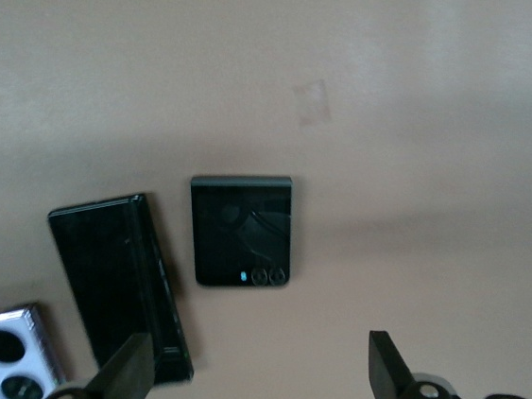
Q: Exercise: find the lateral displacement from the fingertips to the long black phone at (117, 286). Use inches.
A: left by 4.6 inches
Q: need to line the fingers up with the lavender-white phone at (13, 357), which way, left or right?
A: left
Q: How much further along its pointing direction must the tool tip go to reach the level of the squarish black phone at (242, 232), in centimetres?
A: around 10.7 centimetres
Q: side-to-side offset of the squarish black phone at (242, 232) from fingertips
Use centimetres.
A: left by 2.1 centimetres
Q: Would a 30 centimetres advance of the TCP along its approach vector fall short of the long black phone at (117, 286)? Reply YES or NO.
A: NO
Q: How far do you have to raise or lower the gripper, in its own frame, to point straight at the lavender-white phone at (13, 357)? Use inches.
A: down by 2.7 inches
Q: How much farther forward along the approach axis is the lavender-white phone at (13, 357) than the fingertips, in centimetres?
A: around 11.1 centimetres
